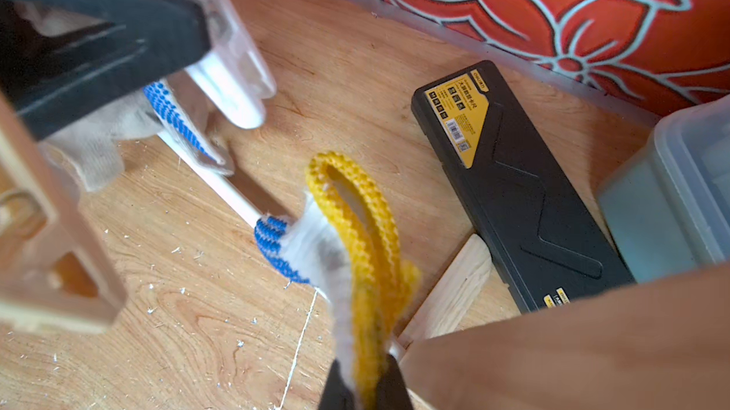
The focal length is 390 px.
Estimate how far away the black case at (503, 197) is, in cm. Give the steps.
Actual size ~ 9.4 cm
Edge pixels: (468, 218), (560, 166)
Size in the image = sqrt((560 - 468)**2 + (218 - 166)**2) = 106 px
Distance from the camera = focal length * actual size / size in the image = 390 * 9.4 / 106 = 34.6 cm
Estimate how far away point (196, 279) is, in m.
0.328
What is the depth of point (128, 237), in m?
0.339
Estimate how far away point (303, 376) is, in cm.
30.4
